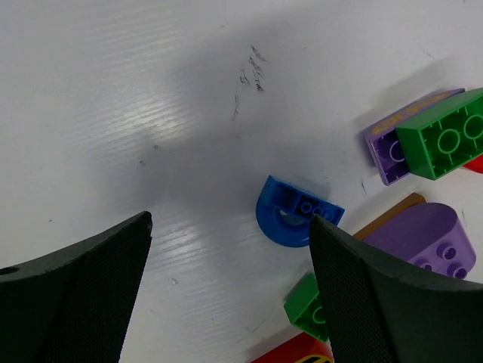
(1) How far does the hand need to go straight ahead to be even with the blue lego?
(1) 2 centimeters (2) 4 centimeters (3) 1 centimeter
Solution: (1)
(2) Is the purple brick at (425, 236) less than 20 centimeters away from the gripper tips or not?
(1) No (2) Yes
Solution: (2)
(3) Quick one: lateral offset from the jaws to the blue lego?
(1) left 3 centimeters (2) right 3 centimeters
Solution: (2)
